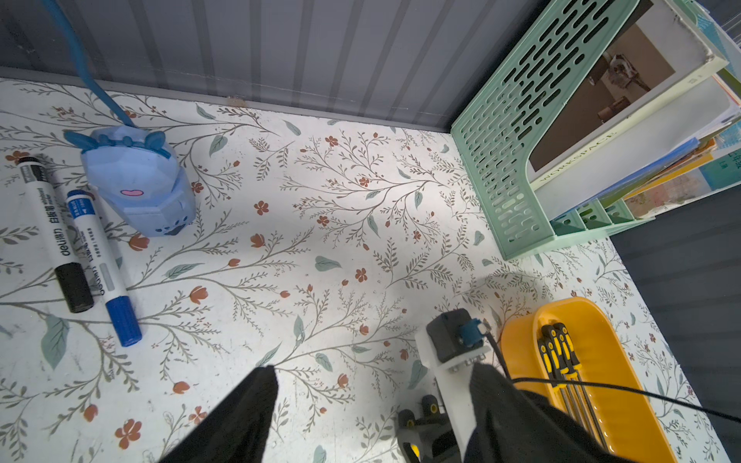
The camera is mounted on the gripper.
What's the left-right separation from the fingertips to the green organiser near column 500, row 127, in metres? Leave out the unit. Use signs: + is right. +0.201
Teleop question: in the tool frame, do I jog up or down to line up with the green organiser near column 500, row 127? up
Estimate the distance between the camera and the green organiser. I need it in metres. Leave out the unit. 0.398
